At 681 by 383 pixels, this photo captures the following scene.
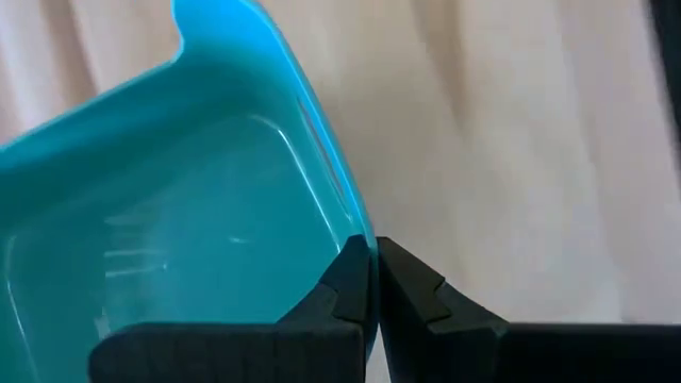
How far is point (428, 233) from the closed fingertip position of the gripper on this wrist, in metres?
0.094

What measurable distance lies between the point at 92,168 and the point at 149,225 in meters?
0.041

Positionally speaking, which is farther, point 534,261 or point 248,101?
point 534,261

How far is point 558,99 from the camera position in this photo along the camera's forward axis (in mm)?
195

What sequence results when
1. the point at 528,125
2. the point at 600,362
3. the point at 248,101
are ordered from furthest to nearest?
1. the point at 528,125
2. the point at 248,101
3. the point at 600,362

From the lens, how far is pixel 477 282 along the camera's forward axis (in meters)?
0.198

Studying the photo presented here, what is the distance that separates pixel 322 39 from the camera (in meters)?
0.188

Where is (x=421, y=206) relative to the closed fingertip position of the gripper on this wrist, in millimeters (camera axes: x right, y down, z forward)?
(34, -12, 85)

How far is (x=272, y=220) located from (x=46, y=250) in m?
0.123

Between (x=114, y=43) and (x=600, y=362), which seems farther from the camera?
(x=114, y=43)

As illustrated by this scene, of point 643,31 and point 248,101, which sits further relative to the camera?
point 643,31

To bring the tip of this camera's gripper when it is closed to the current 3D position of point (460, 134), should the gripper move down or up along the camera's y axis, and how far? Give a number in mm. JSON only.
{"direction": "up", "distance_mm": 53}

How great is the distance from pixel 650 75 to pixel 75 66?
32.1 cm

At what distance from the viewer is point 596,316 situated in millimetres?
202

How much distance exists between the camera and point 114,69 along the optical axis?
0.601 ft

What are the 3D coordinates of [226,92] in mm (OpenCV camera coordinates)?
(-58, -51, 170)

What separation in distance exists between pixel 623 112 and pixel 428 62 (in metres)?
0.118

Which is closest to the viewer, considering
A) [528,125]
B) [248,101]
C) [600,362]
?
[600,362]

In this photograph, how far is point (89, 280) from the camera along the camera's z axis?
184 millimetres

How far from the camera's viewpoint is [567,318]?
7.94 inches

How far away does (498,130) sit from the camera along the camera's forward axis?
19.4 centimetres

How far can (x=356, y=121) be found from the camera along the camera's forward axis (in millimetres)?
190

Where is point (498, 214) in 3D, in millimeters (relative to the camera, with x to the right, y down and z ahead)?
(89, 11, 197)

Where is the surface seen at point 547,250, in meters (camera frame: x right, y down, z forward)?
(0.119, 0.033, 0.199)

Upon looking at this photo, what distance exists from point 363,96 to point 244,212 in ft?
0.296

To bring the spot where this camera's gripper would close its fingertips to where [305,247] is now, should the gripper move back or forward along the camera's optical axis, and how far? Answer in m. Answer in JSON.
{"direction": "forward", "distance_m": 0.074}

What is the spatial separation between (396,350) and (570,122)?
0.184m
